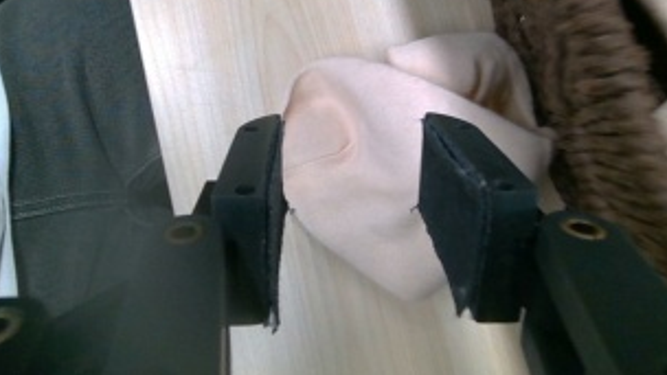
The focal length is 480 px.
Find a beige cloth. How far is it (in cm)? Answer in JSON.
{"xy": [360, 101], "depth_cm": 19.6}
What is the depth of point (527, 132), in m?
0.179
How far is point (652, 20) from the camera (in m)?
0.170
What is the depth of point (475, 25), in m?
0.198
